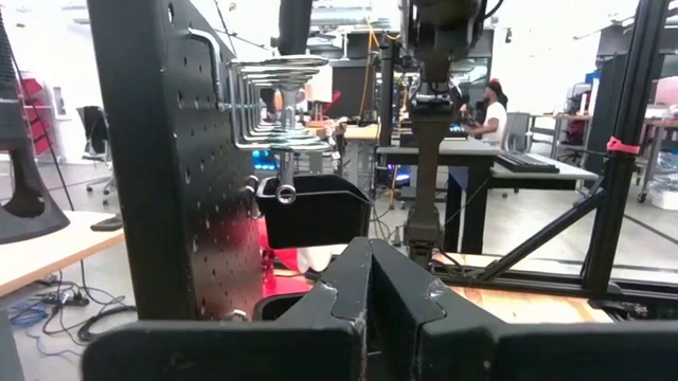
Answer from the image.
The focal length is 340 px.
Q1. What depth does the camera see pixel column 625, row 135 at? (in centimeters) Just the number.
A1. 65.0

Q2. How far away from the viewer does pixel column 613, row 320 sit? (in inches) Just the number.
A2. 26.4

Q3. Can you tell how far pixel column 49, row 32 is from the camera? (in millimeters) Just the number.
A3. 4428

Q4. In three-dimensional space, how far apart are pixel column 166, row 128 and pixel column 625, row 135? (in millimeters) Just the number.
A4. 805

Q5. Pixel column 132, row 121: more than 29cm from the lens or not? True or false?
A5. False

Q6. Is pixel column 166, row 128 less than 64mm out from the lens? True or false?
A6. False

